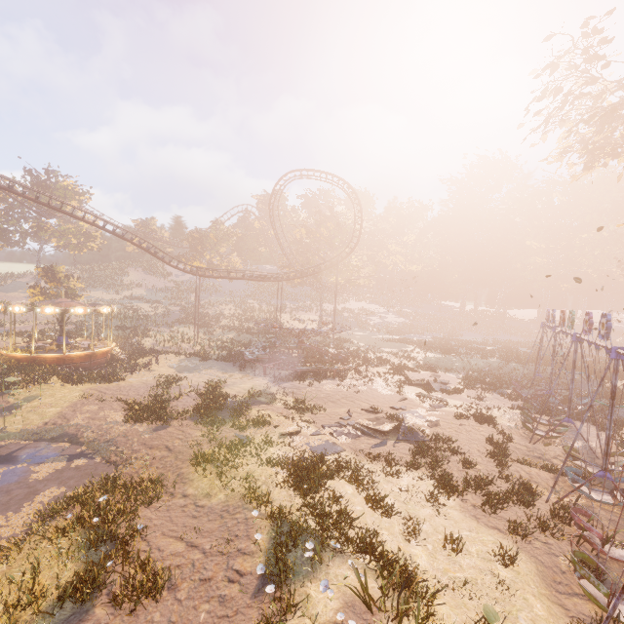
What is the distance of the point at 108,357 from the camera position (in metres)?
29.5

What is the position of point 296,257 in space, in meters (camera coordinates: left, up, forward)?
(2.44, 8.75, 50.47)

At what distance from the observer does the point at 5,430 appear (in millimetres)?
15383

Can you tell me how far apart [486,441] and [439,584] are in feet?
34.0

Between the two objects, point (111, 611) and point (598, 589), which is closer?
point (111, 611)

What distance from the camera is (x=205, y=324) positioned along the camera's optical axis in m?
49.0

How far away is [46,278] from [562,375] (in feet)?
191

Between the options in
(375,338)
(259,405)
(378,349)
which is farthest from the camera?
(375,338)

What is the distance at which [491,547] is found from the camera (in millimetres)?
9359

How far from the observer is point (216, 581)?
769cm

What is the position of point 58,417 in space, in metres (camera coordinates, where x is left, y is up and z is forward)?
(13.41, -5.58, 16.47)

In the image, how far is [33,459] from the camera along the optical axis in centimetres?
1332

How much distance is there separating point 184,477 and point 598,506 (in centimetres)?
1635

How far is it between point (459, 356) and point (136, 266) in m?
72.8

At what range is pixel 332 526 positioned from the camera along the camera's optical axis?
8.72m

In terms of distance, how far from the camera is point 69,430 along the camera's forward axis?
1542 centimetres

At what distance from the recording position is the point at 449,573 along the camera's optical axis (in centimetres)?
862

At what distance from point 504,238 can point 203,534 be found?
250 feet

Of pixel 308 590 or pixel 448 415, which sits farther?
pixel 448 415

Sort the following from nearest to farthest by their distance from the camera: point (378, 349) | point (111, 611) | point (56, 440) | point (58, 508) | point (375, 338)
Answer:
point (111, 611) < point (58, 508) < point (56, 440) < point (378, 349) < point (375, 338)

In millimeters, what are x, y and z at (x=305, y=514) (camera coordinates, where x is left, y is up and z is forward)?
(195, -6231, 9609)

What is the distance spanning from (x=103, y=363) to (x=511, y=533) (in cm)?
3114

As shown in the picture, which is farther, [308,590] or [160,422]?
[160,422]
